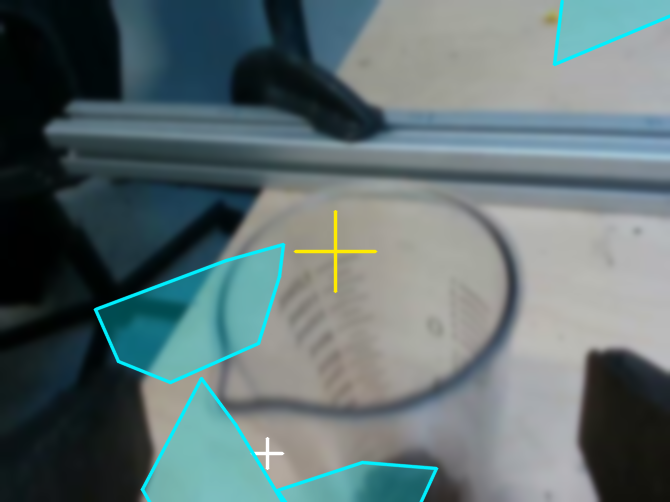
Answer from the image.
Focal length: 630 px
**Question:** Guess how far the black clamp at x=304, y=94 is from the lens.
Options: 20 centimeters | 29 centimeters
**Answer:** 29 centimeters

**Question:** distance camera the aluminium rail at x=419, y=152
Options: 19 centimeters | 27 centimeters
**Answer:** 27 centimeters

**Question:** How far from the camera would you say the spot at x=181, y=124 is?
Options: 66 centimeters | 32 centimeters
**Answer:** 32 centimeters

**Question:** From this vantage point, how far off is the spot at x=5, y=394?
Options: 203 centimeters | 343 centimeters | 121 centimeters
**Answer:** 121 centimeters

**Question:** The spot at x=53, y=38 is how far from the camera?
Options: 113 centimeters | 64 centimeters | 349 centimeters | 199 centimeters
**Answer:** 64 centimeters

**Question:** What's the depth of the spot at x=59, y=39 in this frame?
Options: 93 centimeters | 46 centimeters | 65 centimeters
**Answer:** 65 centimeters

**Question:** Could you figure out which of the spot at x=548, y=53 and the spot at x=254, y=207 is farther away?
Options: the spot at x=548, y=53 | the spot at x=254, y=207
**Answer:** the spot at x=548, y=53

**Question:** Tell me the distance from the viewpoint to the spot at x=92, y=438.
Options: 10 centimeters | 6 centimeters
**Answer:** 10 centimeters

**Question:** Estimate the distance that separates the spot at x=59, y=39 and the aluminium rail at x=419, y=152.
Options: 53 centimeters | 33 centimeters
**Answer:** 53 centimeters

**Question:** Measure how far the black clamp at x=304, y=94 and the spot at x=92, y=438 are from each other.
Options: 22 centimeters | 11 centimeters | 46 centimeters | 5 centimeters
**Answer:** 22 centimeters

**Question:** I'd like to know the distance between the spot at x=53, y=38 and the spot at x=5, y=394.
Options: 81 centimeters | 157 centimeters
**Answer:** 81 centimeters

